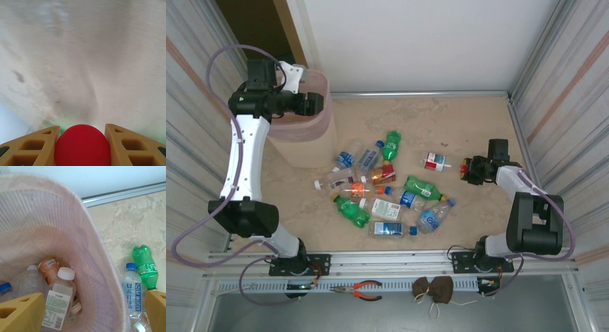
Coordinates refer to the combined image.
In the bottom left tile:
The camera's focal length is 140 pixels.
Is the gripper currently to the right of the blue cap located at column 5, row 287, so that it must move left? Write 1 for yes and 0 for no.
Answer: 1
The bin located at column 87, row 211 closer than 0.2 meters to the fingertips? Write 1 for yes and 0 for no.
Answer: 1
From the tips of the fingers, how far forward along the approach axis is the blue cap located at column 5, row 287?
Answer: Around 8.1 inches to go.
